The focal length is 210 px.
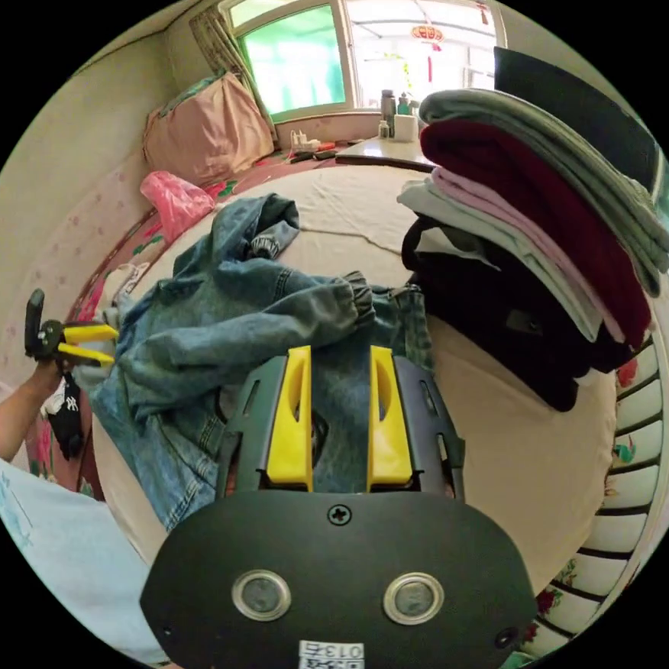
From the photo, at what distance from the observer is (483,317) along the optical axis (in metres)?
0.259

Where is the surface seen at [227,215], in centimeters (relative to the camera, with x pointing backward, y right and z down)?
(-45.3, -26.7, -30.1)

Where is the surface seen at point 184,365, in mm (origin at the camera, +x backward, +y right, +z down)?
(-270, -224, 42)

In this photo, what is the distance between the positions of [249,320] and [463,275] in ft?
0.976

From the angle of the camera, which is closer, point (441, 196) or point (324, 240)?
point (441, 196)

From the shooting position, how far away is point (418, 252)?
25.7 cm

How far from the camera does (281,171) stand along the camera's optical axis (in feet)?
3.538

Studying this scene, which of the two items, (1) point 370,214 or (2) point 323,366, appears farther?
(1) point 370,214

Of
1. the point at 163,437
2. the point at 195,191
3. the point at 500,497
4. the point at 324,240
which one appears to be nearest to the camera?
the point at 500,497

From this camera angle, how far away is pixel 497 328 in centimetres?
24.9

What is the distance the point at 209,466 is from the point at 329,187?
2.694 ft

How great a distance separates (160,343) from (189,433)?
0.148m

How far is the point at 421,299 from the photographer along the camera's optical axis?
29.5 cm

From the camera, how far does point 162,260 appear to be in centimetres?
58.6

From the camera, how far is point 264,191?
0.718 meters

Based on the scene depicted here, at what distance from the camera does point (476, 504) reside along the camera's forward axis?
18.3 cm

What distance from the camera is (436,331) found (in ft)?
1.054

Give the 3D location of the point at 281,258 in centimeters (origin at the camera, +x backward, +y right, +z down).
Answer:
(-46.1, -12.0, -17.3)

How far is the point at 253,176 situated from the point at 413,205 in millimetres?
1449

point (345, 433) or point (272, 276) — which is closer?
point (345, 433)

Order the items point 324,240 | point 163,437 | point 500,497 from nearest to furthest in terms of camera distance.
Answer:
point 500,497 → point 163,437 → point 324,240

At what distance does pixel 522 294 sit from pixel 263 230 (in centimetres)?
53.3

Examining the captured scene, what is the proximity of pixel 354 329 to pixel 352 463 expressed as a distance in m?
0.176
